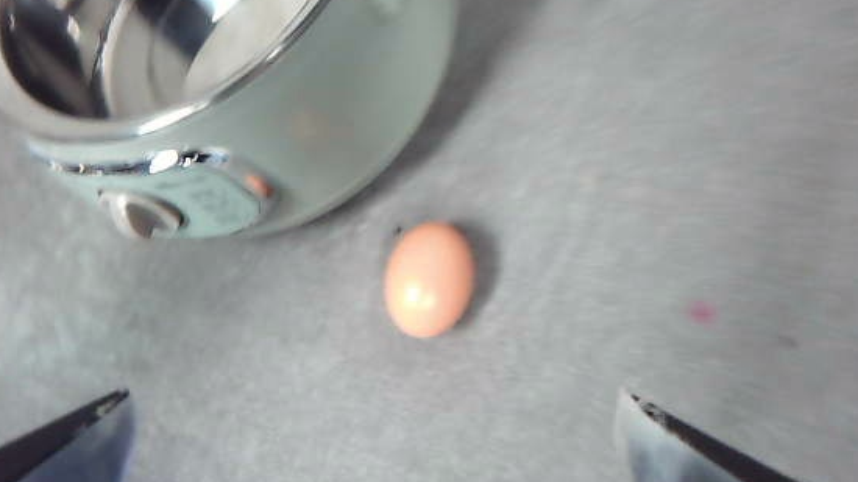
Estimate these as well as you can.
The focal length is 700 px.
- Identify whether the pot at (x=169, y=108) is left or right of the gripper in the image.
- Left, no doubt.
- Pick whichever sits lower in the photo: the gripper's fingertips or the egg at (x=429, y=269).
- The gripper's fingertips are lower in the photo.
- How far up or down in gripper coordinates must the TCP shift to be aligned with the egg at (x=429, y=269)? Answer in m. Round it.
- It's 0.05 m down in the gripper's frame.
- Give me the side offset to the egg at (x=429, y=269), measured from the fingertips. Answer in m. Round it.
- Close to 0.02 m to the right.
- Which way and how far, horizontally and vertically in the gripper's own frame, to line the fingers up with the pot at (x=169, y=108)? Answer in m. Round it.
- Move 0.09 m to the left and 0.03 m up.
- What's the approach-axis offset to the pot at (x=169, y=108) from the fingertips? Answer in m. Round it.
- 0.18 m or so.
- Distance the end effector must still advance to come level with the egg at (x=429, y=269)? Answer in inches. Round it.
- 8 in from the fingertips.
